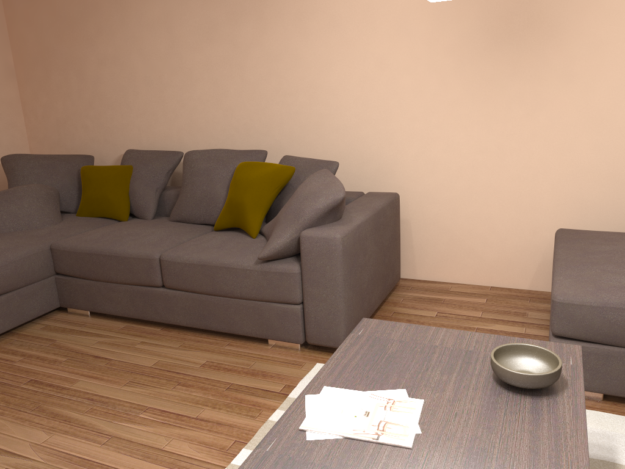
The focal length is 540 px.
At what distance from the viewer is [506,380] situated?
1733 millimetres

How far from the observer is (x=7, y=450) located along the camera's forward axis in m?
2.49

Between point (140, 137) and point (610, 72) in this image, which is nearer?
point (610, 72)

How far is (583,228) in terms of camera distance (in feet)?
12.5

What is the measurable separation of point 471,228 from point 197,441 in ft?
8.48

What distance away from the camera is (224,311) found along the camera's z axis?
11.3ft

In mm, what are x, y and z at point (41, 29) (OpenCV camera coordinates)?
(-2668, -2018, 5335)

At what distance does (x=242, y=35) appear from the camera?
4.48 m

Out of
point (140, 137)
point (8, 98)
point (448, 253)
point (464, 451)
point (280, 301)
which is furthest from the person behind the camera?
point (8, 98)

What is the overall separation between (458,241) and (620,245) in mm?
1263

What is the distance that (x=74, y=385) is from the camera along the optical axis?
3036 millimetres

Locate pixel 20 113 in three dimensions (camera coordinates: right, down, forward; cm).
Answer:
(-308, -127, 571)

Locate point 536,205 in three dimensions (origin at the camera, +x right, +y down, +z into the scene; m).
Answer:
(1.60, -0.21, 3.88)

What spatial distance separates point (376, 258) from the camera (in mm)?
3587

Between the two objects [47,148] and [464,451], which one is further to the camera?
[47,148]

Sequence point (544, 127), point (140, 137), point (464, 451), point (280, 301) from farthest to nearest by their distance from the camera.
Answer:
point (140, 137) → point (544, 127) → point (280, 301) → point (464, 451)

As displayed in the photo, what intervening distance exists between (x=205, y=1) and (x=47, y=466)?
3.68 m

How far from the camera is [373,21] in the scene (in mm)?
4016

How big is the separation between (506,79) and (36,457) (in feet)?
11.7

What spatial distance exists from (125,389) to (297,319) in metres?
1.03

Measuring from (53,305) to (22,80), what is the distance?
287 cm

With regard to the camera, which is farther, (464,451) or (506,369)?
(506,369)

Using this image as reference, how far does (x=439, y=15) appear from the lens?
12.5ft
